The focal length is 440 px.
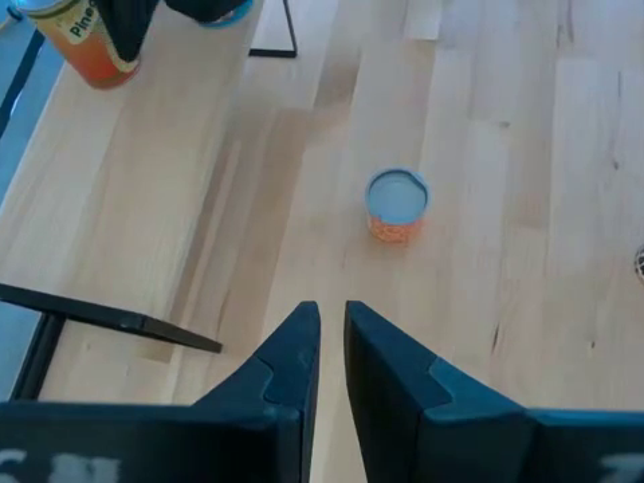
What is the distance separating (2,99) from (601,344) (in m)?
2.286

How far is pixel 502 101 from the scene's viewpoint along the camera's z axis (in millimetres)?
542

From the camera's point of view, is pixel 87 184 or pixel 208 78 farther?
pixel 208 78

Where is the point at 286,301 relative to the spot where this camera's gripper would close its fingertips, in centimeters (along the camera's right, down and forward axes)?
(-4.2, 4.7, 37.5)

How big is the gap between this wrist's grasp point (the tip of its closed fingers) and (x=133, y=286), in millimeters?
280

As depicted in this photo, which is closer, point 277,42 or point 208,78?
point 208,78

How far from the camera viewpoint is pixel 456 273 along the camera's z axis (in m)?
0.479

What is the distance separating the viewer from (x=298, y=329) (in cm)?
8.7

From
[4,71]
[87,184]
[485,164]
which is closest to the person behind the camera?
[87,184]

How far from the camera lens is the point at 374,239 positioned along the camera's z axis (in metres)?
0.498

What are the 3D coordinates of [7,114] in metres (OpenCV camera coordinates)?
(-1.376, -0.555, 1.784)

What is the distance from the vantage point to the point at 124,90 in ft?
1.353

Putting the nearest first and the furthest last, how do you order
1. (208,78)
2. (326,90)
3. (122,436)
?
1. (122,436)
2. (208,78)
3. (326,90)

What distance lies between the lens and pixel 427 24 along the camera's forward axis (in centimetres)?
59.1

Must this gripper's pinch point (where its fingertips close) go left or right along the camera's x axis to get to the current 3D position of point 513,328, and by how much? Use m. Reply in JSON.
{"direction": "right", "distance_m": 0.192}

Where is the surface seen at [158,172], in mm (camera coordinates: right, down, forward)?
(-146, -62, 378)

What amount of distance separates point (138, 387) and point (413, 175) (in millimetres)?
377

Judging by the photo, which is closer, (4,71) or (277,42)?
(277,42)

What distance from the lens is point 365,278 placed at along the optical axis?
48.5 cm

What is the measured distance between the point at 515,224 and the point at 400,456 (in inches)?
18.52

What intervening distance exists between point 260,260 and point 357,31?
345 mm

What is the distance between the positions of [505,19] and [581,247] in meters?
0.316

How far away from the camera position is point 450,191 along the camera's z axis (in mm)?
510

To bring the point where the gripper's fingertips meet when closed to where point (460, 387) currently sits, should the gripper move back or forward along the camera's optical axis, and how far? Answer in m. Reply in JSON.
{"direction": "back", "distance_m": 0.044}

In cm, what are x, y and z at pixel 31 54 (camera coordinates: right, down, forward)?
(-132.7, -85.6, 187.3)

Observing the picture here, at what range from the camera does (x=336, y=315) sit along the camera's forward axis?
0.475 metres

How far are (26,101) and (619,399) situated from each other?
223.2 cm
